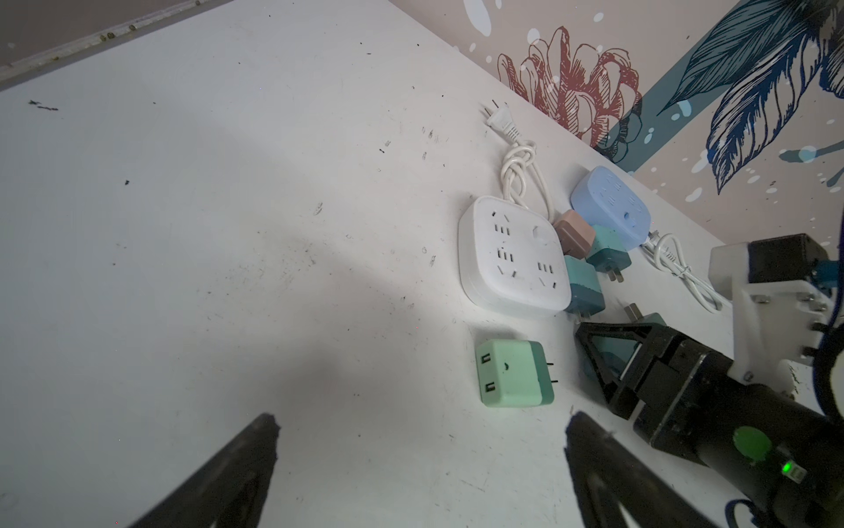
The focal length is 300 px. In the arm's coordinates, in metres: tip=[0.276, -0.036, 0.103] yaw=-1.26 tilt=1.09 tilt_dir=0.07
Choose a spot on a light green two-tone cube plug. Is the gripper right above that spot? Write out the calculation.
Light green two-tone cube plug: at (514, 376)
Spot straight below the gripper: (347, 443)
Error right in the image ≈ 0.102 m
Error up in the image ≈ 0.036 m
Image right, in the arm's axes = (cos(yaw), sin(yaw)) = (cos(-1.26), sin(-1.26)) = (0.306, -0.952)
Image up, in the arm's axes = (-sin(yaw), cos(yaw)) = (0.952, 0.306)
Move = error right · image right + error up · image up = 0.102 · (0.306, -0.952) + 0.036 · (0.952, 0.306) = (0.065, -0.086) m
New position = tip + move = (0.276, -0.036) + (0.065, -0.086) = (0.341, -0.122) m
Length of the move = √(0.065² + (-0.086)²) = 0.108 m
Lined up (within 0.02 m)? 0.108 ≥ 0.02, so no
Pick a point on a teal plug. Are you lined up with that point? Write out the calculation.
Teal plug: at (587, 298)
Spot straight below the gripper: (347, 443)
Error right in the image ≈ 0.199 m
Error up in the image ≈ 0.106 m
Image right, in the arm's axes = (cos(yaw), sin(yaw)) = (cos(-1.26), sin(-1.26)) = (0.306, -0.952)
Image up, in the arm's axes = (-sin(yaw), cos(yaw)) = (0.952, 0.306)
Move = error right · image right + error up · image up = 0.199 · (0.306, -0.952) + 0.106 · (0.952, 0.306) = (0.162, -0.157) m
New position = tip + move = (0.276, -0.036) + (0.162, -0.157) = (0.438, -0.193) m
Length of the move = √(0.162² + (-0.157)²) = 0.226 m
Lined up (within 0.02 m)? 0.226 ≥ 0.02, so no
